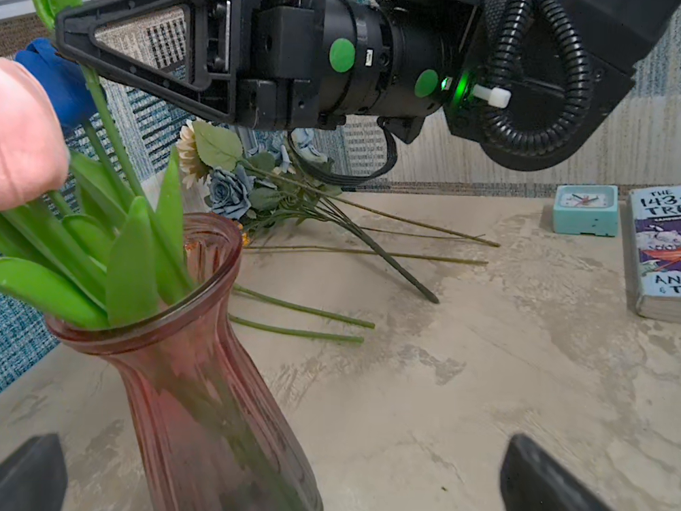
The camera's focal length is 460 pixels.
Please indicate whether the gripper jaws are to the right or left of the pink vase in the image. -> Right
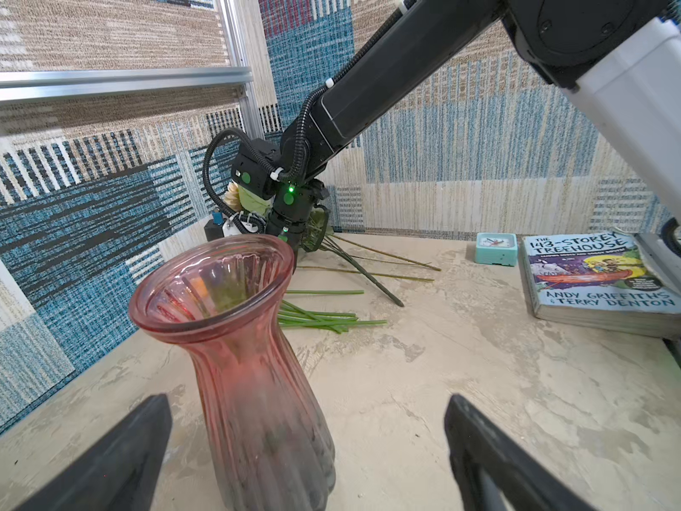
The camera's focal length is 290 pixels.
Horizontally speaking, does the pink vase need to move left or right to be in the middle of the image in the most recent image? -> Right
